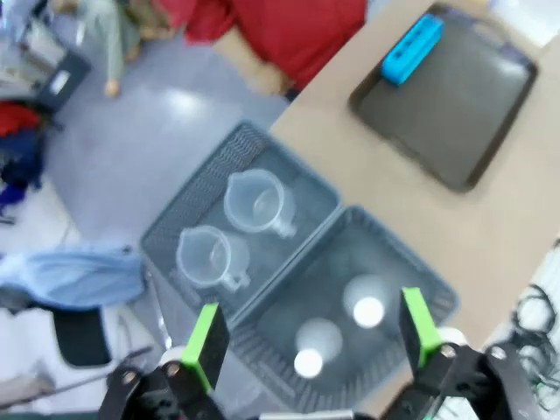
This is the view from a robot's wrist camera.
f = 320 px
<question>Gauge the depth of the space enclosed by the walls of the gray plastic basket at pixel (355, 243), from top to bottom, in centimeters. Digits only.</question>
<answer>11.5</answer>
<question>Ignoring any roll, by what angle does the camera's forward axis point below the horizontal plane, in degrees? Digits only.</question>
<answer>73</answer>
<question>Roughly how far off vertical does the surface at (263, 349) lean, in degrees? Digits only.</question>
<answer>4</answer>
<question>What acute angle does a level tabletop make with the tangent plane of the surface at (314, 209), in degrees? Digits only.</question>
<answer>1</answer>
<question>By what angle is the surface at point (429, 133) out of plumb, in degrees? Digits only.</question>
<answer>90</answer>
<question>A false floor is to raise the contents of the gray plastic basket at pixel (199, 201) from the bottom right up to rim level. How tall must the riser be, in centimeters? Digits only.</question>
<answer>11.2</answer>
